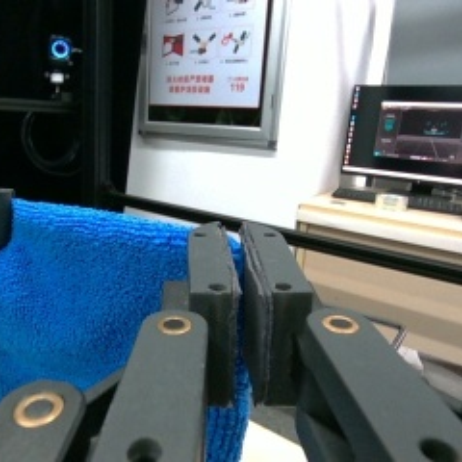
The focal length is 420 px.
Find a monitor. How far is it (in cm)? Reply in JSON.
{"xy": [436, 135], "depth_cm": 153.2}
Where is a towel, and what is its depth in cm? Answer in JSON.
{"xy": [66, 289], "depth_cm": 16.5}
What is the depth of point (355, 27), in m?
1.64
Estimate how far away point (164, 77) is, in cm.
166.1
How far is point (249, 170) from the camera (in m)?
1.52
